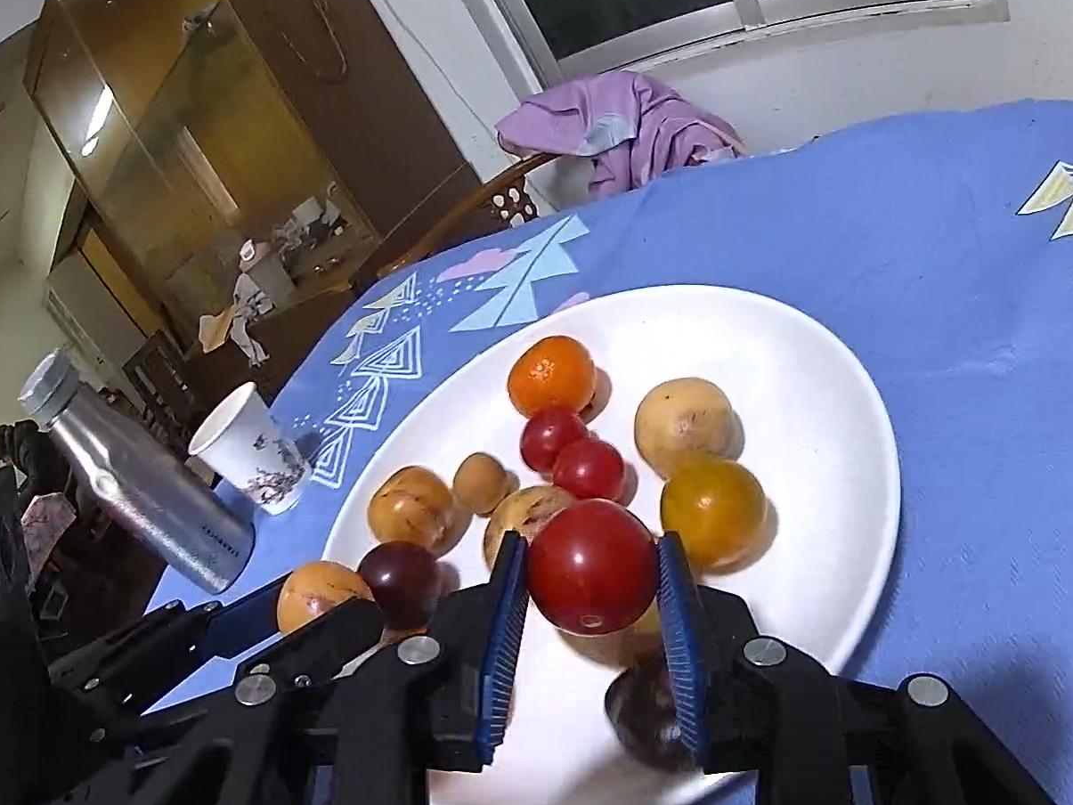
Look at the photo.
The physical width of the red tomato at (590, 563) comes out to 29 mm.
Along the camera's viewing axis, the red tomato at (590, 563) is 108 mm out.
